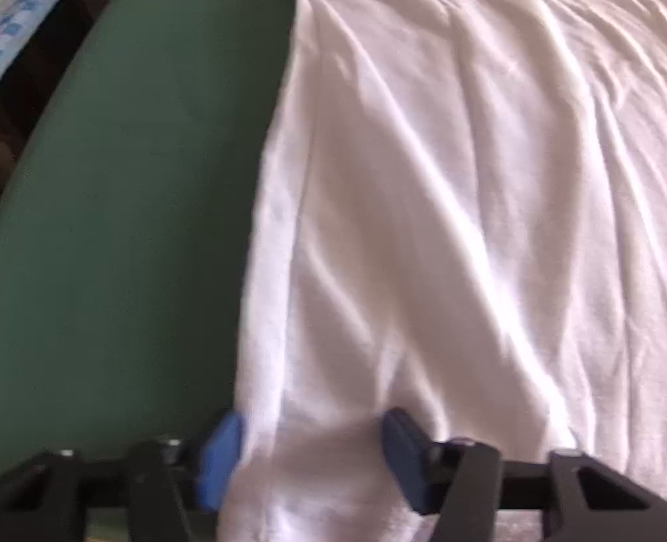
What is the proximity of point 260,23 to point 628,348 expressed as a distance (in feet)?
0.949

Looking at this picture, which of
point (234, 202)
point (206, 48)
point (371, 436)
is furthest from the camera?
point (206, 48)

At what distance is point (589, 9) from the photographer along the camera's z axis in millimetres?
293

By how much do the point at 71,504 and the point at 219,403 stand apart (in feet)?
0.355

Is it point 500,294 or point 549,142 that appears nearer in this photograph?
point 500,294

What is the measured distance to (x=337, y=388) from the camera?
0.169m

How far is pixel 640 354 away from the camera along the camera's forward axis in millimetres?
178

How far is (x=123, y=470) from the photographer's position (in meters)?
0.091

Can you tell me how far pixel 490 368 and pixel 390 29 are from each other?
0.699ft

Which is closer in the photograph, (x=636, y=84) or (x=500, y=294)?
(x=500, y=294)

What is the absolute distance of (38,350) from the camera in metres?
0.194

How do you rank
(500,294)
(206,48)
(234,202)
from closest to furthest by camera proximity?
1. (500,294)
2. (234,202)
3. (206,48)

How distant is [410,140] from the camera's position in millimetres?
220

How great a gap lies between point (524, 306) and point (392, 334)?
2.32 inches

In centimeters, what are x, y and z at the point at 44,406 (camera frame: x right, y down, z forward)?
(-12.6, 5.7, 18.1)

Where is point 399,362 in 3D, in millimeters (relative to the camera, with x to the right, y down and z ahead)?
(24, 32, 172)

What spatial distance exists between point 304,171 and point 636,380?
0.173 m

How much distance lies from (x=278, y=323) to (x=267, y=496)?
0.205 feet

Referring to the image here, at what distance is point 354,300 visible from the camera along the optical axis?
0.183 meters

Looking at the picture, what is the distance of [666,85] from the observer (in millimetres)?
254

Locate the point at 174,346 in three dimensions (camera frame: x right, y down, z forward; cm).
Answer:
(-6.5, 3.1, 19.4)

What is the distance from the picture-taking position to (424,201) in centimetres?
20.2

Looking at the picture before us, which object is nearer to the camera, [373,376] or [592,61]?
[373,376]
